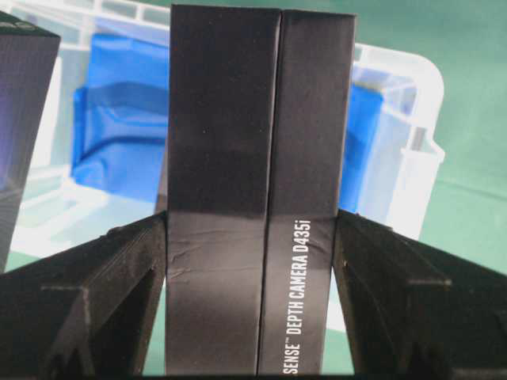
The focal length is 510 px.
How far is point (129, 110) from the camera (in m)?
0.518
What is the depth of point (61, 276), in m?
0.094
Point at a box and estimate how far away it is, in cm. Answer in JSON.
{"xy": [318, 39], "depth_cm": 12.6}
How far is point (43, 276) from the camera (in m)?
0.094
